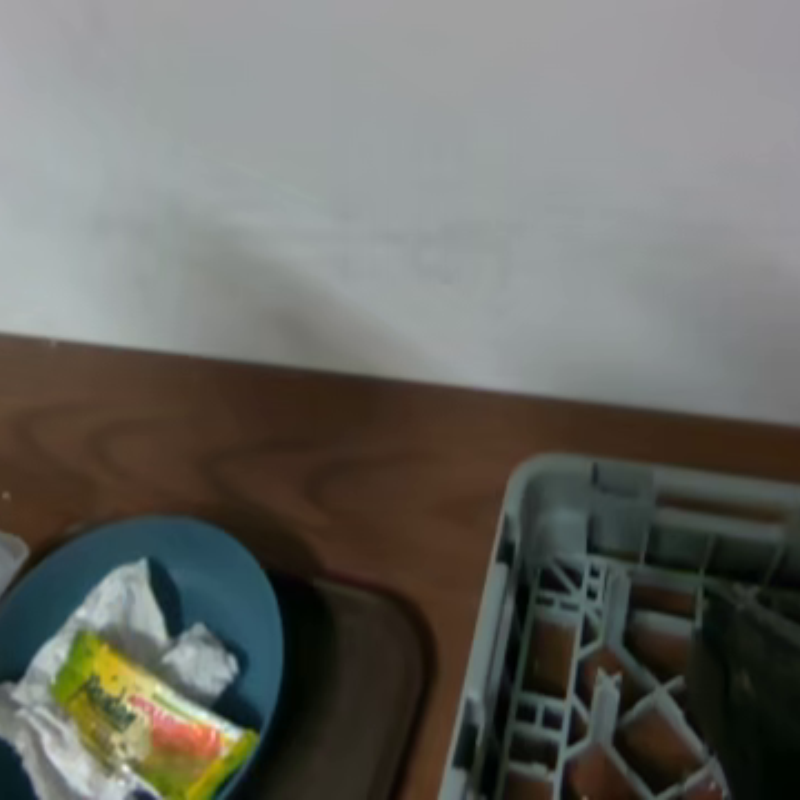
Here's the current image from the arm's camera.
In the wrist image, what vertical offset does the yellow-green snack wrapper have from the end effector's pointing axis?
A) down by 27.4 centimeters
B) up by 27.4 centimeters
A)

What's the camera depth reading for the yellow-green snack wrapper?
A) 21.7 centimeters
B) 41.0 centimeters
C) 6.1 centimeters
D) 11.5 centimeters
B)

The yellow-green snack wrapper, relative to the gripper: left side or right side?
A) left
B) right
A)

